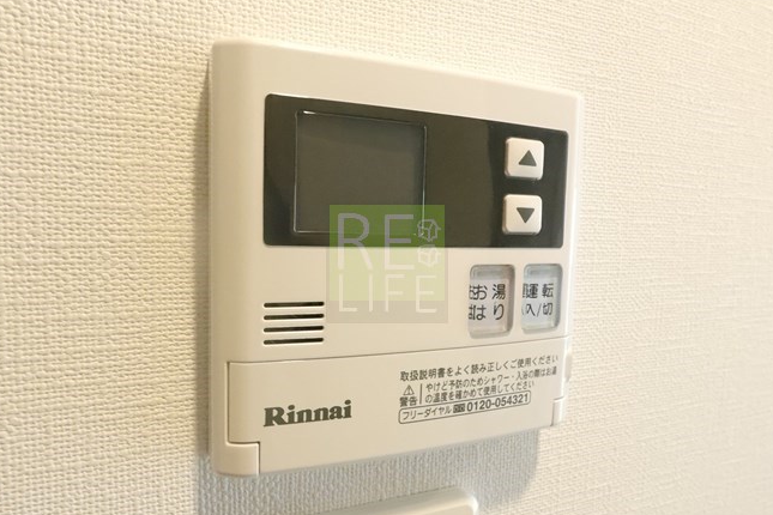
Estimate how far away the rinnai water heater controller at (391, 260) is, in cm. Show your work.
Opposite edges: (310, 49), (310, 469)
Real size ≈ 13.7 cm
Apparent size = 469 − 49 = 420 px
Focal length ≈ 500 px
Depth = focal length × real size / apparent size = 500 × 13.7 / 420 = 16.3 cm
